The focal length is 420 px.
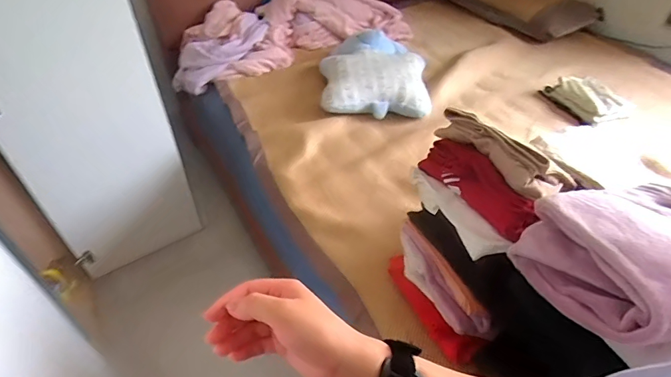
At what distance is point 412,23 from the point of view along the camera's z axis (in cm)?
180.2

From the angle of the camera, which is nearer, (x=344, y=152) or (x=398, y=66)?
(x=344, y=152)

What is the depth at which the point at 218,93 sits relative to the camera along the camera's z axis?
1.47 m

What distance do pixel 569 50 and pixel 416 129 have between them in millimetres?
813

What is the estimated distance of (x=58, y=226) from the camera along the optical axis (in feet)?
4.16

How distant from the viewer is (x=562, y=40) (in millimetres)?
1716

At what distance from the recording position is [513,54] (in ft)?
5.40

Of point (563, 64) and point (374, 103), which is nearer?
point (374, 103)

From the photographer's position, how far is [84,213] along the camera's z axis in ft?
4.25

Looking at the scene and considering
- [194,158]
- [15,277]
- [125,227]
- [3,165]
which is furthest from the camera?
[194,158]

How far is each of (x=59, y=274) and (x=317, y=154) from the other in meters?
0.89

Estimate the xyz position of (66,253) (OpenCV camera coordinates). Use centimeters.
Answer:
(-84.4, 20.3, 130.7)

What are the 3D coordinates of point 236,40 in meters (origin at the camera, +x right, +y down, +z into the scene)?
(-0.377, -0.561, 1.580)

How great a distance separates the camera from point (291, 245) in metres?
1.14

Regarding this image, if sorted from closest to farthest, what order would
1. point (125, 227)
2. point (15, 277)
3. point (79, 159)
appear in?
1. point (15, 277)
2. point (79, 159)
3. point (125, 227)

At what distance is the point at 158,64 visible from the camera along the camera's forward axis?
184.9 centimetres

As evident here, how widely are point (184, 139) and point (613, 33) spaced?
2063 millimetres

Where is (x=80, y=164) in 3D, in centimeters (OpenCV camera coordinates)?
(-74.8, -7.1, 122.1)

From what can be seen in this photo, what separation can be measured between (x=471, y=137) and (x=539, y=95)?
0.92m

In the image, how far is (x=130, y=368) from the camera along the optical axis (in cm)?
142.6

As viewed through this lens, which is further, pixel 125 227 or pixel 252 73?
pixel 252 73

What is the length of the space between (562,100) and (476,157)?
3.090 ft

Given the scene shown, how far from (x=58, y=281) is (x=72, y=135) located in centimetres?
47.9
